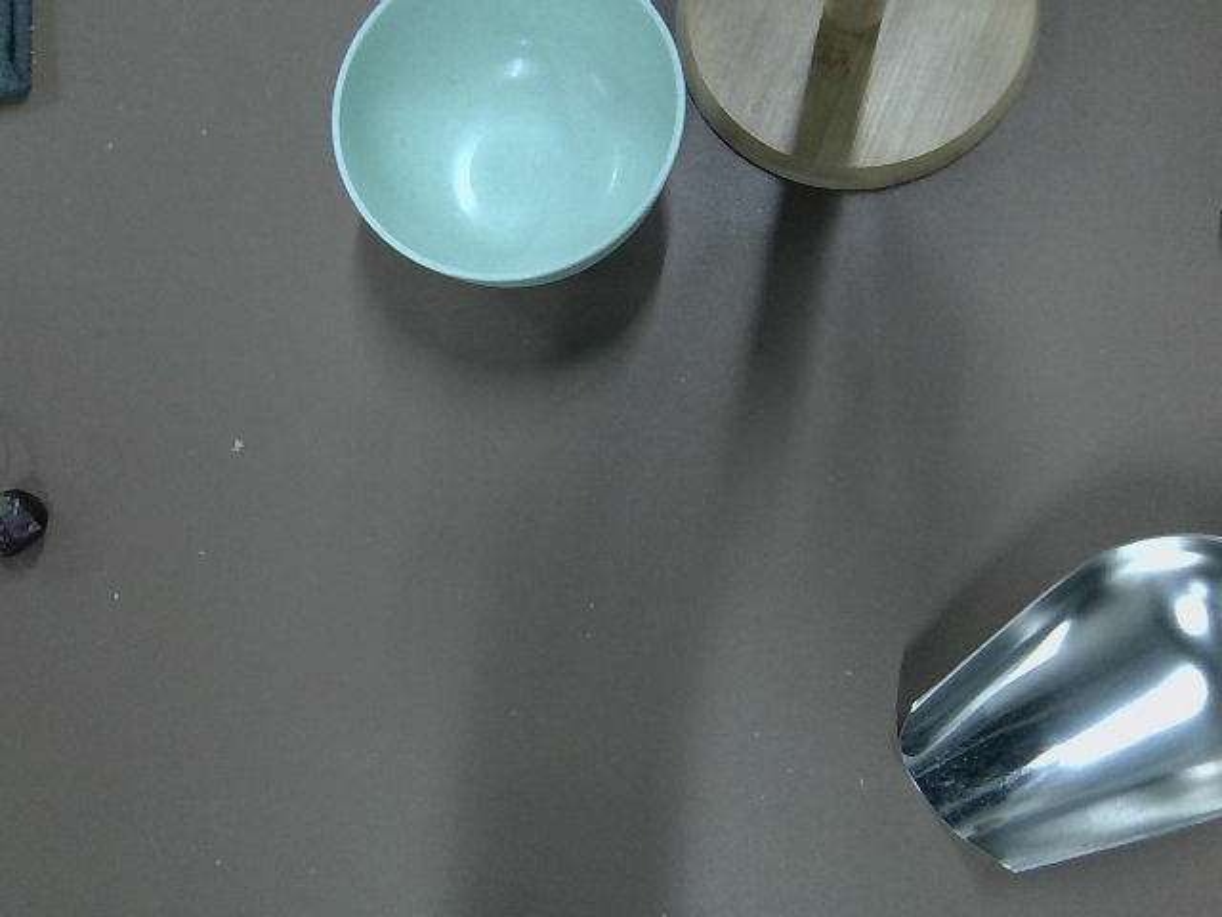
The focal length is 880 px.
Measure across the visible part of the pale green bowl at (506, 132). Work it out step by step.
Actual size ≈ 13.0 cm
Edge pixels: (335, 143), (678, 143)
Apparent size = 678 − 335 = 343 px
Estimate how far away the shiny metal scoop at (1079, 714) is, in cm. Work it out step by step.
Actual size ≈ 9.3 cm
Edge pixels: (1046, 592), (1116, 845)
Apparent size = √((1116 − 1046)² + (845 − 592)²) = 263 px
Depth = focal length × actual size ÷ apparent size = 880 × 9.3 ÷ 263 = 31.1 cm
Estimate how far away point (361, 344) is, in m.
0.384
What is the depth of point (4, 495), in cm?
38.1
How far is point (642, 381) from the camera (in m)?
0.370
